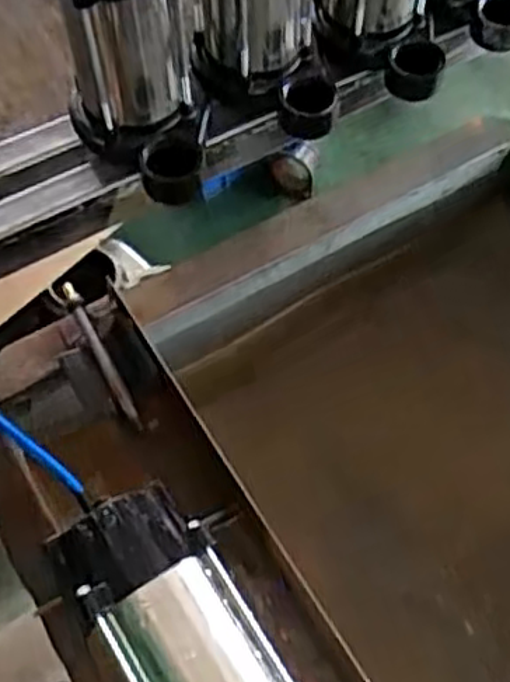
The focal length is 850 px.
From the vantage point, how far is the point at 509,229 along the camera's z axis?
870 mm

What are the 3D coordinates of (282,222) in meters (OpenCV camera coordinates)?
(0.024, -0.104, 0.746)

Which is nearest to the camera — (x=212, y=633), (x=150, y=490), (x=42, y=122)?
(x=212, y=633)

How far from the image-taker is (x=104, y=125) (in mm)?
763

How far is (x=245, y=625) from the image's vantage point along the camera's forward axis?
20.60 inches

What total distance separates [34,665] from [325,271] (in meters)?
0.863

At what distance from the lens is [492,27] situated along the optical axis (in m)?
0.827

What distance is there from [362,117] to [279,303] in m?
1.299

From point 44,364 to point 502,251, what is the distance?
47.6 cm

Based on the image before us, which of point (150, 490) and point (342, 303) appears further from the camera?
point (342, 303)

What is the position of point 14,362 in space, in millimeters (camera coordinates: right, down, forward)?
(-186, 16, 684)

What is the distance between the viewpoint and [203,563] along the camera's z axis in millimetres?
533

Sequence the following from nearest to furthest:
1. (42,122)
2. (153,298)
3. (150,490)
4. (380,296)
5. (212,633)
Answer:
(212,633)
(150,490)
(153,298)
(42,122)
(380,296)

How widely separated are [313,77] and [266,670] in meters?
0.525

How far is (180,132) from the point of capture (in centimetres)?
76.3

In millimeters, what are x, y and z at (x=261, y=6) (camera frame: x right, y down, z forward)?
(6, -288, 730)

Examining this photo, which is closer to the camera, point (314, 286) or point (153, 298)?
point (153, 298)

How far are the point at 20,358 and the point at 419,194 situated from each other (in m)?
0.387

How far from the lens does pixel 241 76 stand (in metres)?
0.780

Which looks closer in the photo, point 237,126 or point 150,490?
point 150,490

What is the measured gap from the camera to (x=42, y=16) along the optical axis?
87.6cm

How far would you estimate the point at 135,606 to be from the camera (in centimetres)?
51.0

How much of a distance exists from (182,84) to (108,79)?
0.073m
